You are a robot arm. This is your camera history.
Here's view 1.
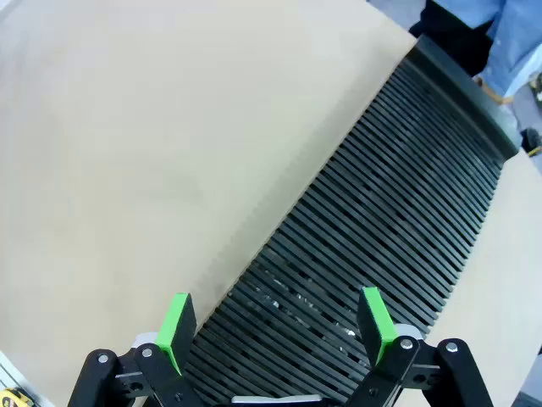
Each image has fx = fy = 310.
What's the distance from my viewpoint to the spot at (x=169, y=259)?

about 24.6 cm

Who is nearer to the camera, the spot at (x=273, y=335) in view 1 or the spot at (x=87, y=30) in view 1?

the spot at (x=273, y=335) in view 1

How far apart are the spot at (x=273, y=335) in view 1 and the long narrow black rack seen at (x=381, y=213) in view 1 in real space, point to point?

about 13.8 cm

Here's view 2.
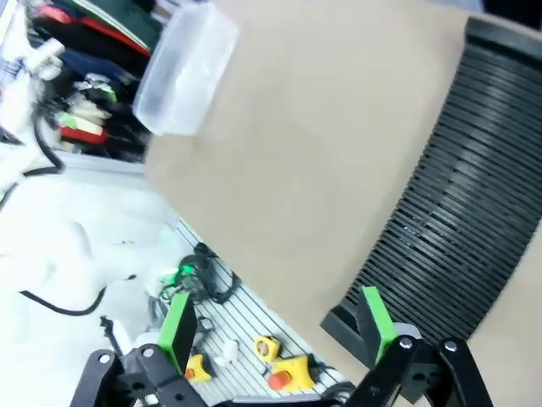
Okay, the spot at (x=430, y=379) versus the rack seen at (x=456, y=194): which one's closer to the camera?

the spot at (x=430, y=379)

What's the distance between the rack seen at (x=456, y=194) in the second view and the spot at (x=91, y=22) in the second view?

about 180.5 cm

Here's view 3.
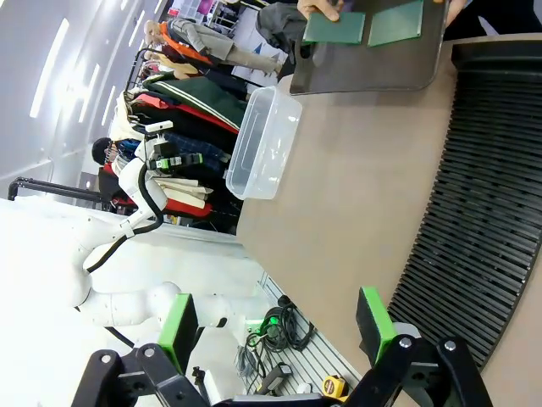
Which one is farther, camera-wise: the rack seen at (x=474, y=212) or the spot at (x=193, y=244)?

the spot at (x=193, y=244)

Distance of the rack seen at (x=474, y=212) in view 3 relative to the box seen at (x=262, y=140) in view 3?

about 56.6 cm

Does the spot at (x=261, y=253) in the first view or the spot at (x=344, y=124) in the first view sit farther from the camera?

the spot at (x=344, y=124) in the first view

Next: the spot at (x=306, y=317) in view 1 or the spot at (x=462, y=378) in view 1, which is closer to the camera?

the spot at (x=462, y=378) in view 1

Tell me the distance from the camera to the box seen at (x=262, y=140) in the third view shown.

about 78.5 cm

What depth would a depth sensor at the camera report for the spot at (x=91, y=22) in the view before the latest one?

about 122.7 cm

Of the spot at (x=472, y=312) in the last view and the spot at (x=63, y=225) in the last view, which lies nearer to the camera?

the spot at (x=472, y=312) in the last view

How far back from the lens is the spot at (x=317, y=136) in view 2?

about 49.4 cm

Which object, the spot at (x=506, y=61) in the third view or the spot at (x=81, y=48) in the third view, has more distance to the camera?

the spot at (x=81, y=48) in the third view

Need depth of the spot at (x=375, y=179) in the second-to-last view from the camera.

about 42.3 cm

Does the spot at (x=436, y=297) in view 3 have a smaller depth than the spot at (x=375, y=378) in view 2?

no

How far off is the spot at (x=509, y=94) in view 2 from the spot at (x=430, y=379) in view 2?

about 37.6 cm

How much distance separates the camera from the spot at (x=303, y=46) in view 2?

about 52.6 cm

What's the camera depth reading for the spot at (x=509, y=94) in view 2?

about 28.2 cm

